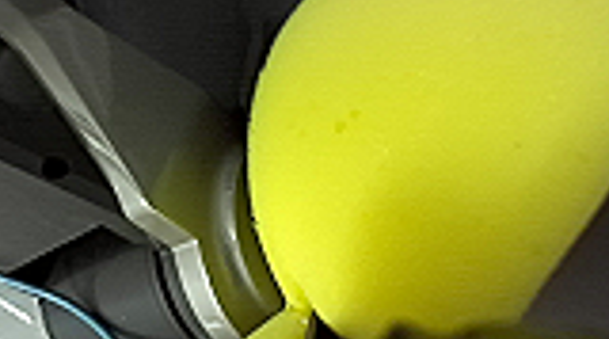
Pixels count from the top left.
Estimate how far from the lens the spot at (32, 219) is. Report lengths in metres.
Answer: About 0.135 m from the camera.
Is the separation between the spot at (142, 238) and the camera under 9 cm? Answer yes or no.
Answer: No
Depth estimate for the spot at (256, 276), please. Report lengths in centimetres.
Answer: About 14.1 cm from the camera.
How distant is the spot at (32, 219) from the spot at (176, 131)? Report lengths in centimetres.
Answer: Approximately 6.9 cm.
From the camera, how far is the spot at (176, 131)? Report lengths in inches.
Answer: Depth: 5.6 in.
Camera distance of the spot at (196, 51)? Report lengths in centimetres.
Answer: It's roughly 27.5 cm from the lens.
